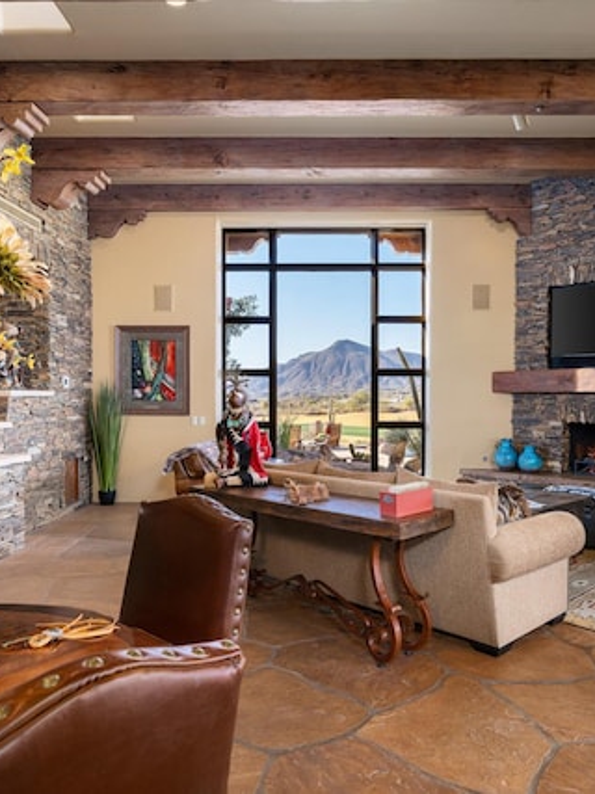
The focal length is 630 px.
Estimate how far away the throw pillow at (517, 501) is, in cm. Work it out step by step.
Endpoints: (510, 483), (510, 522)
Actual span ≈ 22.3 cm
Span in pixels = 522 − 483 = 39 px
Depth = focal length × actual span / span in pixels = 630 × 22.3 / 39 = 360.2 cm
